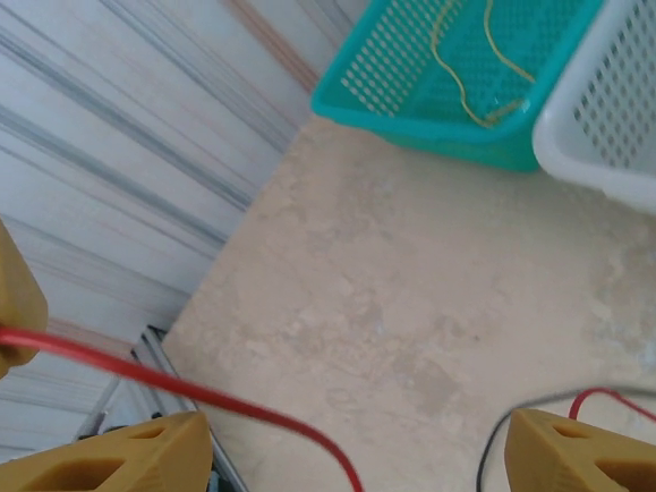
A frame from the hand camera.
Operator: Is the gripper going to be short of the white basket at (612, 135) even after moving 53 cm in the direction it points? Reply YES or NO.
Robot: NO
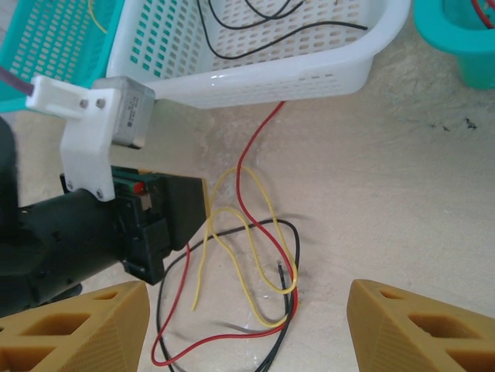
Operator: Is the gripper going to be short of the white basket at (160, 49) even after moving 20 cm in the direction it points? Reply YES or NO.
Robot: YES
